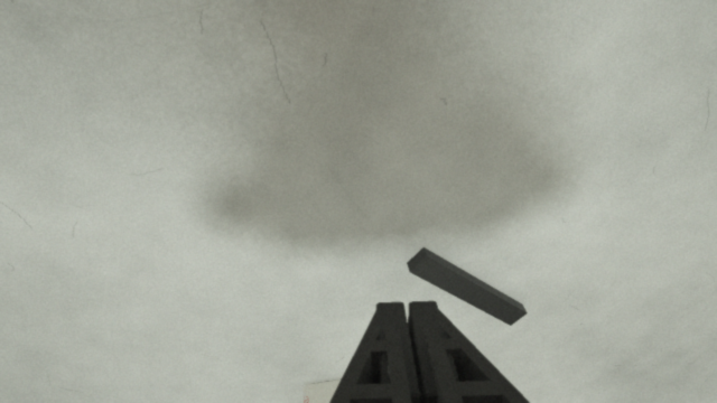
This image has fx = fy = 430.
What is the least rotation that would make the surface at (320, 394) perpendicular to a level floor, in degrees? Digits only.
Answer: 0
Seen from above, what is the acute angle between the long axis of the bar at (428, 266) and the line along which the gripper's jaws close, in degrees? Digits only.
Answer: 41
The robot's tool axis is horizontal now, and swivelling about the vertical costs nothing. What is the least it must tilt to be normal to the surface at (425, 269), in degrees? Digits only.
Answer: 90
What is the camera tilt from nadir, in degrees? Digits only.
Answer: 36
